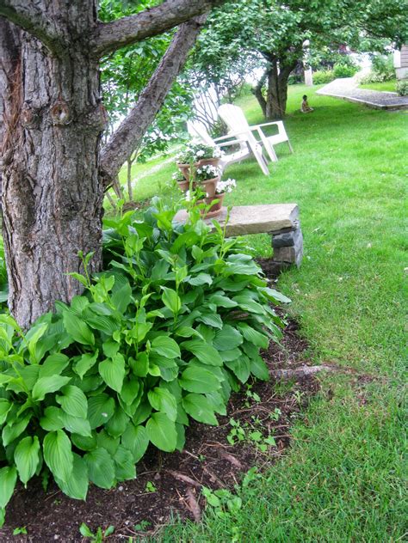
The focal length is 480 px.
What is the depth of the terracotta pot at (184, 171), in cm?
487.1
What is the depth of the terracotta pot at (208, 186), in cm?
459.4
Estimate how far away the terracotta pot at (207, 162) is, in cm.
486.3
